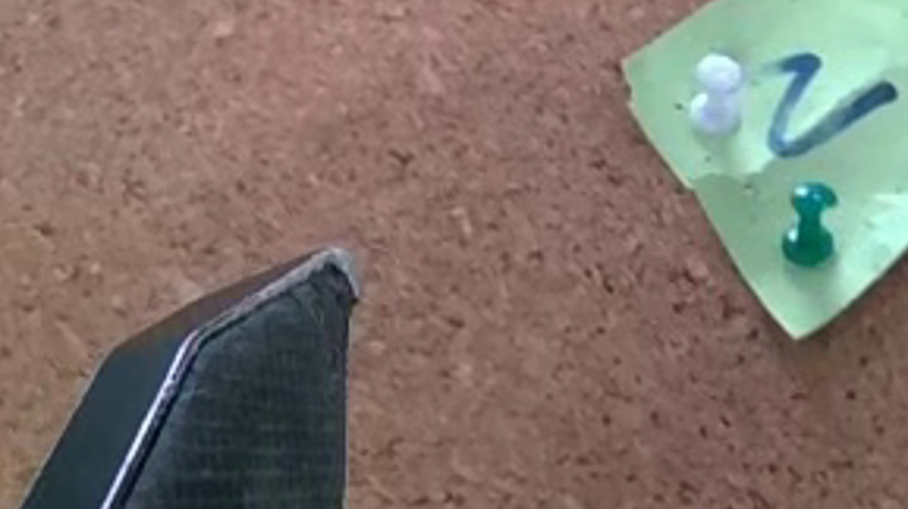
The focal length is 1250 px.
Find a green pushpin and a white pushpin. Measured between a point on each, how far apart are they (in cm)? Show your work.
Green pushpin: pixel (809, 243), depth ~ 19.3 cm
White pushpin: pixel (717, 108), depth ~ 20.5 cm
Offset in the image plane ~ 2.5 cm
Depth offset = 20.5 - 19.3 = 1.2 cm
Straight-line distance = sqrt(offset in the image plane**2 + depth offset**2) = sqrt(2.5**2 + 1.2**2) = 2.8 cm
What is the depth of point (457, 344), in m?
0.18
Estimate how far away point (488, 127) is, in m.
0.20
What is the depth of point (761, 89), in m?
0.21
